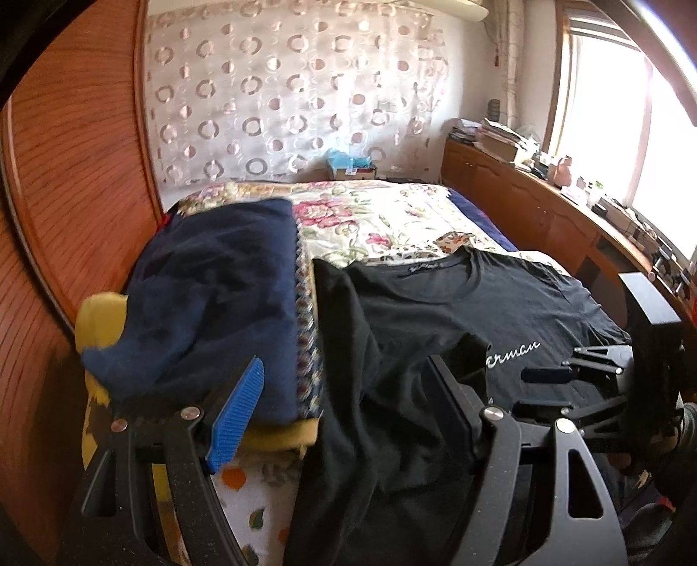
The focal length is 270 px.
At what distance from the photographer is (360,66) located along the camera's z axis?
55.04 inches

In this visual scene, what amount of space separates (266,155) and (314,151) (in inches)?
13.89

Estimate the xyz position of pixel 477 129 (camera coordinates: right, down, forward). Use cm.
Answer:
(105.5, -127.5, 160.7)

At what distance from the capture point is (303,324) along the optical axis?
0.639ft

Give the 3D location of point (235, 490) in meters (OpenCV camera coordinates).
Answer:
(-0.082, 0.152, 0.153)

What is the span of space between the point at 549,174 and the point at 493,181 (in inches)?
17.29

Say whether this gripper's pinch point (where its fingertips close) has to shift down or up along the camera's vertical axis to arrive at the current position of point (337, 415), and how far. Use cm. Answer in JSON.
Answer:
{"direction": "down", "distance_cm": 6.0}

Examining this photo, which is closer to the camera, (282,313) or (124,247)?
(282,313)

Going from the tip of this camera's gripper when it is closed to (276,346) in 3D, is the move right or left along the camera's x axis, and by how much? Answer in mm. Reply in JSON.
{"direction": "left", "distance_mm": 40}

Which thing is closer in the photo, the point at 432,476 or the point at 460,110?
the point at 432,476

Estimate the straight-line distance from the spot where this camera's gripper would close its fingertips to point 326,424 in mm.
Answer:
76

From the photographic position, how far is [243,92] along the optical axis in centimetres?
134.6

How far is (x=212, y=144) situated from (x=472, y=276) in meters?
1.898

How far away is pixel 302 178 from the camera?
6.188 feet

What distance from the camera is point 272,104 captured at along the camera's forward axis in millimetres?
1464

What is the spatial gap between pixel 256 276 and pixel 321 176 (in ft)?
6.310

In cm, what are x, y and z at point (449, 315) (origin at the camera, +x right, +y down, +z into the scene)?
(12.7, 2.6, 29.8)

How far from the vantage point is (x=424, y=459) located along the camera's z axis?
173mm

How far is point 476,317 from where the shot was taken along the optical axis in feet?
0.989

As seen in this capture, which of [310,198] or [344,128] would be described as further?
[344,128]

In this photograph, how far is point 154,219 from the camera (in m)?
0.879

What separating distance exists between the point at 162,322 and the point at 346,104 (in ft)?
6.537

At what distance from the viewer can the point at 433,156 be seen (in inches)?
77.27

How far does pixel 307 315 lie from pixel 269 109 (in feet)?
6.117

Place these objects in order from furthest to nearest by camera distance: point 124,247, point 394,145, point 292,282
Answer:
1. point 394,145
2. point 124,247
3. point 292,282

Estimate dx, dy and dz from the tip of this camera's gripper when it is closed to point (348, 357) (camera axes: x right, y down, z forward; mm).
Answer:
(6, 22, 100)

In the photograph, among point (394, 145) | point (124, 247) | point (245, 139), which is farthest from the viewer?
point (394, 145)
